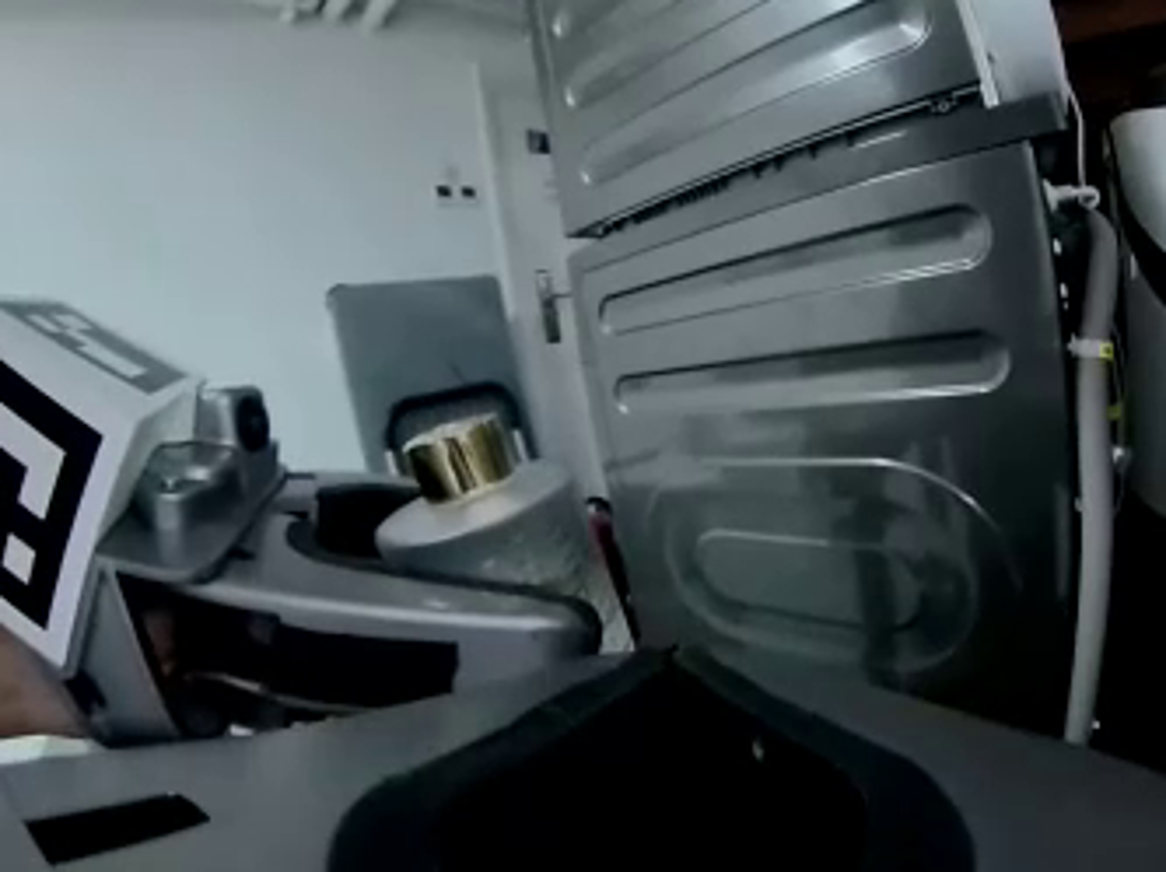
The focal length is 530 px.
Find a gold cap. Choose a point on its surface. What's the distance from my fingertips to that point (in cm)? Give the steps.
Where the fingertips would meet: at (626, 637), depth: about 10.7 cm
Gold cap: at (460, 457), depth: about 14.3 cm
Ahead = object depth - fingertip depth = 14.3 - 10.7 = 3.6 cm
Right of the fingertips: about -4.9 cm
Down from the fingertips: about -3.4 cm
Total distance = sqrt(ahead^2 + right^2 + down^2) = sqrt(3.6^2 + (-4.9)^2 + (-3.4)^2) = 7.0 cm
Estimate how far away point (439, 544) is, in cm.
12.8
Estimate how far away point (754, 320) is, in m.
0.465
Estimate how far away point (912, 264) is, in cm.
36.9
